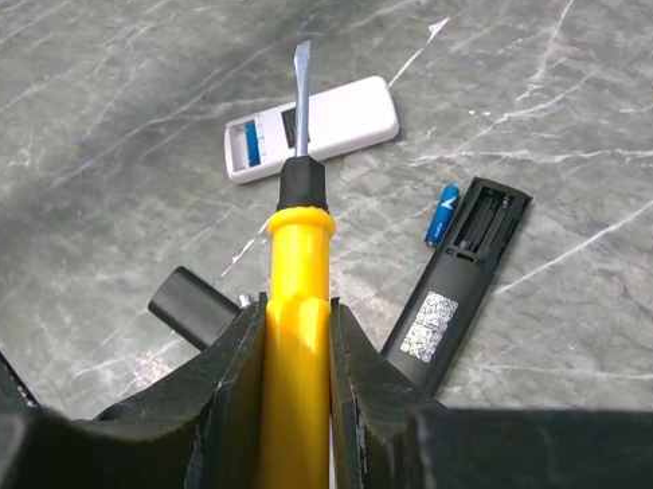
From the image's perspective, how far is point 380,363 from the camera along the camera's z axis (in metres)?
0.100

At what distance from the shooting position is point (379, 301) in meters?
0.344

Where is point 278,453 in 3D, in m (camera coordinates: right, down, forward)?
(-0.010, 0.045, 0.112)

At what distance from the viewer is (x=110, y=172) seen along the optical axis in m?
0.450

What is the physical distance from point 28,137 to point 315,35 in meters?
0.288

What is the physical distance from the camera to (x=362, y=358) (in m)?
0.103

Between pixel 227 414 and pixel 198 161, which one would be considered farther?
pixel 198 161

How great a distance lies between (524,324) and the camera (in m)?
0.316

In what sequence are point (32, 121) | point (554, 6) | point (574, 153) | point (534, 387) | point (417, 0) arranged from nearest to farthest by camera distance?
point (534, 387) < point (574, 153) < point (554, 6) < point (417, 0) < point (32, 121)

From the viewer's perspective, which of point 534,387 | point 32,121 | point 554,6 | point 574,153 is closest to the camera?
point 534,387

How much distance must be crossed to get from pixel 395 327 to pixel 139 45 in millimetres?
383

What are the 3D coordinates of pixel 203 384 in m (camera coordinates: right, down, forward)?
(-0.021, 0.024, 0.088)

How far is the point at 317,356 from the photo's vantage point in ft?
0.407

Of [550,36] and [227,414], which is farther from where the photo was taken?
[550,36]

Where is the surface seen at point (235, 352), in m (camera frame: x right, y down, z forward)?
(-0.018, 0.022, 0.105)

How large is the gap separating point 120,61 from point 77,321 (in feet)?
0.863

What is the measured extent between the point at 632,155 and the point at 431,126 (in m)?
0.132

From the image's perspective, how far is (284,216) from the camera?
0.142 m

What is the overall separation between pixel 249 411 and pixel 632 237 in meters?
0.294

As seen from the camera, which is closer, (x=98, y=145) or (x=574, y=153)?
(x=574, y=153)

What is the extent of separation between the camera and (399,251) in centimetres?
35.5

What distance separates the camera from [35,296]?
41.5 centimetres

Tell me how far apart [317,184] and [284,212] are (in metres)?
0.015
